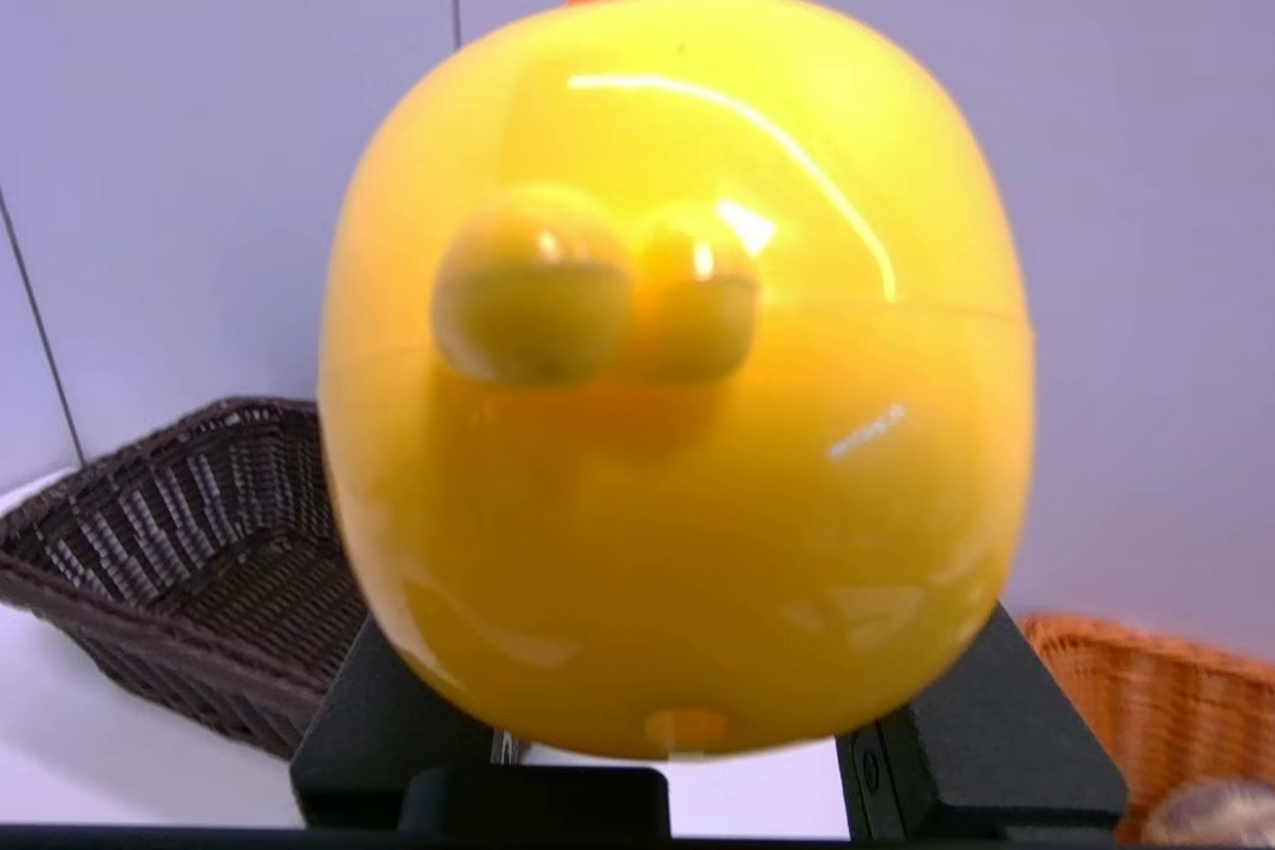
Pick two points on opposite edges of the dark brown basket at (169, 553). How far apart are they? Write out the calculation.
Physical size: about 18.7 cm
Edges: (111, 679), (265, 397)
Size in pixels = sqrt((265 - 111)^2 + (679 - 397)^2) = 321 px
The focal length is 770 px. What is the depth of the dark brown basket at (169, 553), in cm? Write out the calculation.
Depth = focal length * physical size / size in pixels = 770 * 18.7 / 321 = 44.9 cm
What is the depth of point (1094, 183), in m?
0.294
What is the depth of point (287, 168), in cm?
45.3
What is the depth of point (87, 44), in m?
0.477
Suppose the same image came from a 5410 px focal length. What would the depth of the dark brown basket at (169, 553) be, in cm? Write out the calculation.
Depth = focal length * physical size / size in pixels = 5410 * 18.7 / 321 = 315.2 cm
